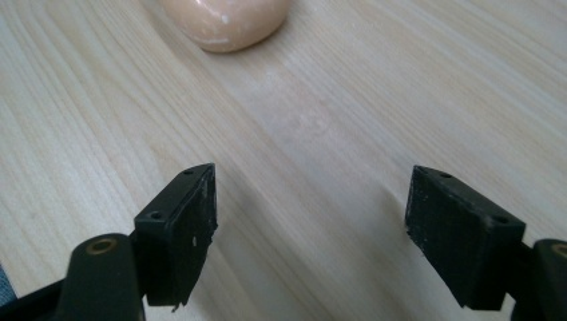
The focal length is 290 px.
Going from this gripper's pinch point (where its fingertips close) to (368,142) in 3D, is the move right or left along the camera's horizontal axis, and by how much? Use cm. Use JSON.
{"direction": "right", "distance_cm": 2.6}

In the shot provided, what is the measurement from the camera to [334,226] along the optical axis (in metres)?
0.109

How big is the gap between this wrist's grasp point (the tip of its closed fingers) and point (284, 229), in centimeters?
2.1

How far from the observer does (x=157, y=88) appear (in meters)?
0.129

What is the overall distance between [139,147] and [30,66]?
7.1 cm

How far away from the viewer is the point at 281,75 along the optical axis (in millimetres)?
129

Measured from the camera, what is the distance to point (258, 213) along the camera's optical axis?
11.2 cm

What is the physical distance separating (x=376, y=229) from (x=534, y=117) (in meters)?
0.083

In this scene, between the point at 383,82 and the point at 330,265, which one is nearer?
the point at 330,265

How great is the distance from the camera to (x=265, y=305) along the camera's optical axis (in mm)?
102

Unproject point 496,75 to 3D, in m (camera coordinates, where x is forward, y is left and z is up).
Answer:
(0.127, -0.094, 0.037)

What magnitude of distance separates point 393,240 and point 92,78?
146mm

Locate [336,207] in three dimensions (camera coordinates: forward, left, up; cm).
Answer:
(11.1, -2.0, -1.8)

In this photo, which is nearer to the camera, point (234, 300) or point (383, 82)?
point (234, 300)

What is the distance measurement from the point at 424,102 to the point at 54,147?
159mm

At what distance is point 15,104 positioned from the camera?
0.421 ft

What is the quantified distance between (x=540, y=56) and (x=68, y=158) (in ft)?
0.687

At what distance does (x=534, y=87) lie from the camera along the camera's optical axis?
124 mm

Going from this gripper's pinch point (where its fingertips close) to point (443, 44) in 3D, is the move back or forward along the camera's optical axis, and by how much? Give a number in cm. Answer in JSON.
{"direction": "forward", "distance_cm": 2.0}

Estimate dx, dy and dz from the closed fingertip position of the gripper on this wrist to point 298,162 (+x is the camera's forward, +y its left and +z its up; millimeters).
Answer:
(5, 2, 6)

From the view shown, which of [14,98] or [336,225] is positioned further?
[14,98]

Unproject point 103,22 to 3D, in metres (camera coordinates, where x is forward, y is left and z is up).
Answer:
(0.142, 0.088, 0.068)

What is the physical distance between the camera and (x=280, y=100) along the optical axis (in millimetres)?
125

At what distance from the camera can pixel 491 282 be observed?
6.4 centimetres

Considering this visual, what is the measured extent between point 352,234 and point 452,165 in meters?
0.049
